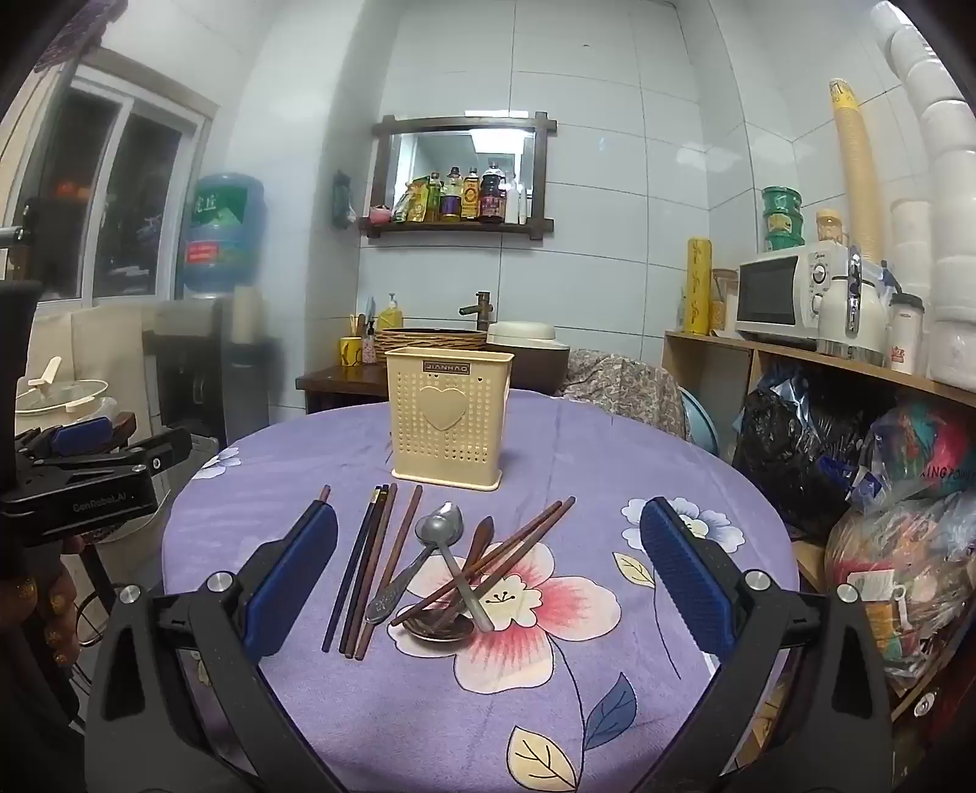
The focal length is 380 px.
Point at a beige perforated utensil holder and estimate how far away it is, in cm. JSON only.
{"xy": [449, 398], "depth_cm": 41.1}
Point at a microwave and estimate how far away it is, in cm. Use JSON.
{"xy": [784, 285], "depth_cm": 73.3}
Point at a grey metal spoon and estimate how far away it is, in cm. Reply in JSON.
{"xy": [442, 527], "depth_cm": 32.1}
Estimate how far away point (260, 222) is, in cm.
99.4
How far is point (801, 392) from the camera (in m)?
0.63
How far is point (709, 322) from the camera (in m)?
1.17
